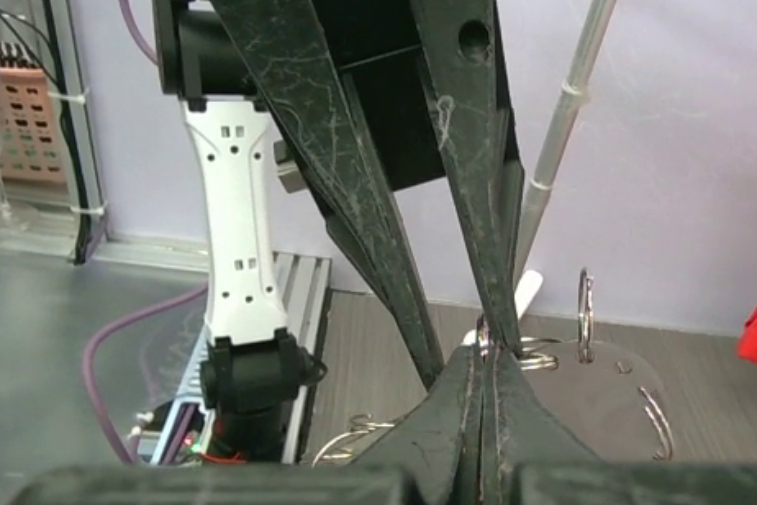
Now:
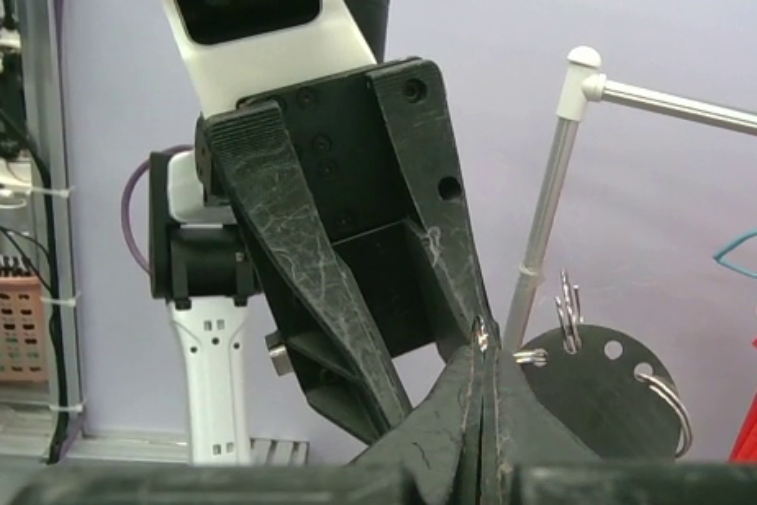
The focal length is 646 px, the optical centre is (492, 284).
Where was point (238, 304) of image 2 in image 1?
[258, 109]
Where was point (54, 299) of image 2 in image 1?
[62, 94]
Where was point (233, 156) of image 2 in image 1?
moved
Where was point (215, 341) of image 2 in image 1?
[234, 150]
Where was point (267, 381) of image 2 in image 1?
[284, 196]
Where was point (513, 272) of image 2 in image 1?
[555, 91]
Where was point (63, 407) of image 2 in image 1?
[84, 209]
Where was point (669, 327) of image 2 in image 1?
[713, 164]
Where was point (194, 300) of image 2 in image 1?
[209, 101]
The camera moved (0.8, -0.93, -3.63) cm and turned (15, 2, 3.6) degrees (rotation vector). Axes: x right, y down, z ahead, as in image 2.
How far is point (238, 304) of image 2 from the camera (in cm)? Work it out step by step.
Match in image 1: (258, 109)
Lens distortion: small
Corrected for the turn = (258, 109) rotated by (-15, -2, -3.6) degrees = (235, 296)
Disparity in y = 296 - 304 = -8 px, too small to triangulate
Depth by eye ≈ 55.6 cm
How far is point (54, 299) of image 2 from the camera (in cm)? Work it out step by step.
Match in image 1: (62, 94)
Lens distortion: small
Corrected for the turn = (62, 94) rotated by (-15, -2, -3.6) degrees = (39, 293)
Disparity in x = 39 - 54 = -15 px
Pixels from centre = 39 - 492 = -453 px
Depth = (focal length · move right - pixels from centre · move ahead) / disparity = (646 · 0.8 - (-453) · (-3.63)) / (-15) = (516.8 - 1644.39) / (-15) = -1127.59 / (-15) = 75.2 cm
